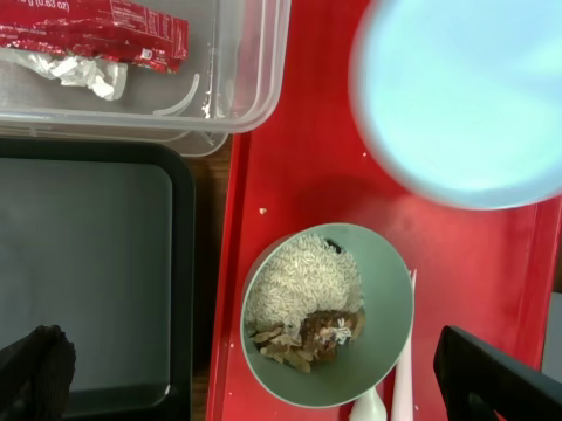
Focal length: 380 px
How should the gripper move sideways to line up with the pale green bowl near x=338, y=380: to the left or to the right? right
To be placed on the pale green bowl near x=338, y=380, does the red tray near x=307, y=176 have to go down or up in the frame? down
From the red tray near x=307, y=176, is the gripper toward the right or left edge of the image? left
